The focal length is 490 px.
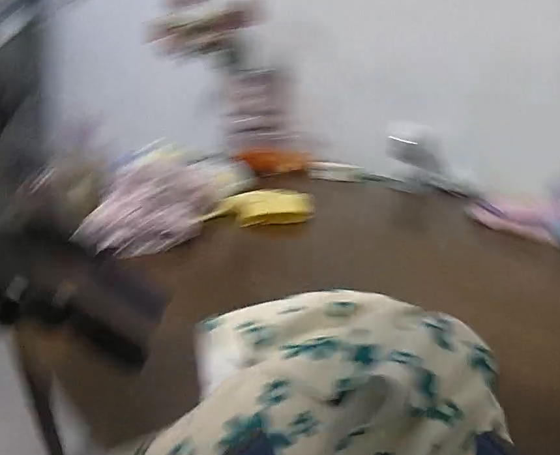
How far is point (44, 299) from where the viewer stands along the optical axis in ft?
0.617

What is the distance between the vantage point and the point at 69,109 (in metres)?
2.874

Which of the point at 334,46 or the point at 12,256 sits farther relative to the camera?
the point at 334,46

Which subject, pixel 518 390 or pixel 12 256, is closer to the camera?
pixel 12 256

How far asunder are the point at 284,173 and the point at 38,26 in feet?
9.815

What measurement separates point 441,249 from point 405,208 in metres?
0.209

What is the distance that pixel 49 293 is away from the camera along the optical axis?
19.1 cm

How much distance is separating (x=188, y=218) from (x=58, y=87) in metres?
2.918

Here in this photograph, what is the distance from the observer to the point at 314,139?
1215 millimetres

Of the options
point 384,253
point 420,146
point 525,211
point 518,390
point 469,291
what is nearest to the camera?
point 518,390

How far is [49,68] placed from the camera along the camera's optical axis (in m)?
3.143

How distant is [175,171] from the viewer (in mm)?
712

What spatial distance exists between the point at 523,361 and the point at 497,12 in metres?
0.729

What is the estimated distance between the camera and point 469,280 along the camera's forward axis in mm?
453

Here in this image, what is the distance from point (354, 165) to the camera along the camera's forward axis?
3.349 feet

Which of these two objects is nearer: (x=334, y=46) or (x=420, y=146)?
(x=420, y=146)

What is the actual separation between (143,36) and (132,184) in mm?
1452

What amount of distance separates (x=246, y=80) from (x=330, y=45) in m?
0.233

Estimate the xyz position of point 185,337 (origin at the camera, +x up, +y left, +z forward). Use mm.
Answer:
(-83, 76, 369)

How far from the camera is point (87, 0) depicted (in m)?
2.387

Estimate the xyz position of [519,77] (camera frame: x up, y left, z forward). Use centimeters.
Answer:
(29.2, -41.3, 77.3)

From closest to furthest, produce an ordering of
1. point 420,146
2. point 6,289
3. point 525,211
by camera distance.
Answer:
point 6,289, point 525,211, point 420,146

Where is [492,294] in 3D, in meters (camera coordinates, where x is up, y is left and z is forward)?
(-0.059, -0.198, 0.417)
